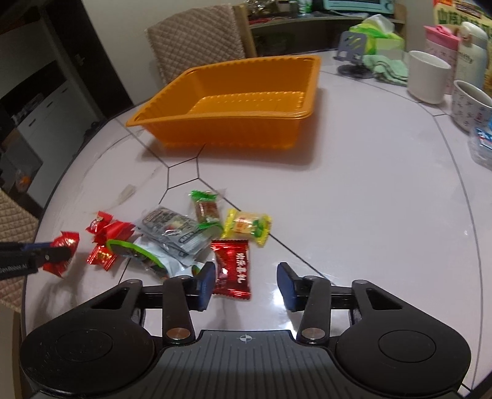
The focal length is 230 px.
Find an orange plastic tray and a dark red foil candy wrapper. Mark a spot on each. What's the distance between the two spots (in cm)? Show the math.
Orange plastic tray: pixel (250, 101), depth ≈ 37.8 cm
Dark red foil candy wrapper: pixel (231, 254), depth ≈ 20.1 cm
Difference across the image ≈ 23.5 cm
Depth difference = 37.8 − 20.1 = 17.7 cm
Total distance = √(difference across the image² + depth difference²) = √(23.5² + 17.7²) = 29.4 cm
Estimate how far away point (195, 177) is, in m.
0.293
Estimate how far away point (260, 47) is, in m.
1.062
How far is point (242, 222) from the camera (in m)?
0.217
